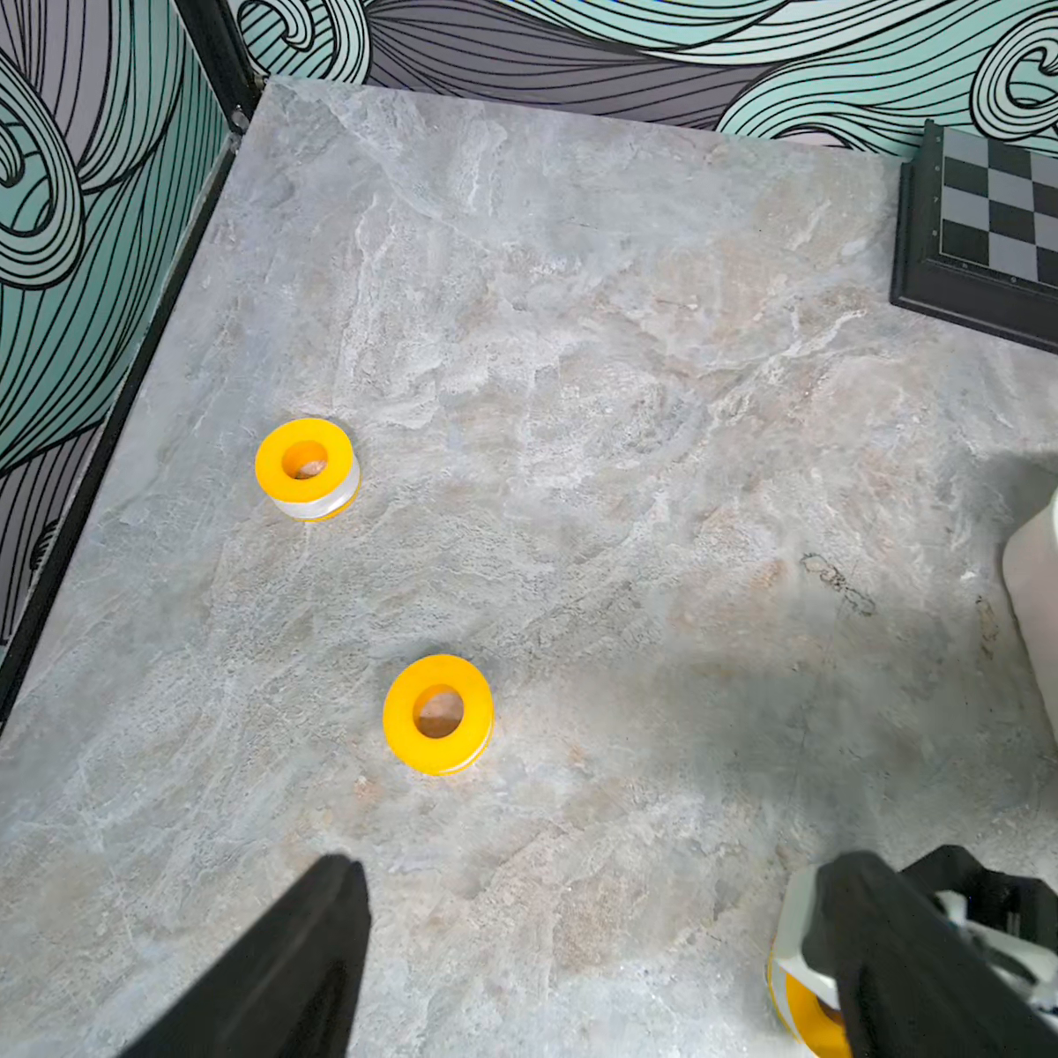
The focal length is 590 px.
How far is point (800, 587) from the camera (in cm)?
39.6
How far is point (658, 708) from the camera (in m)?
0.360
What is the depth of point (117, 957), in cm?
29.7
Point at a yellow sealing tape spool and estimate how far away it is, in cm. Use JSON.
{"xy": [441, 674], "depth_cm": 33.8}
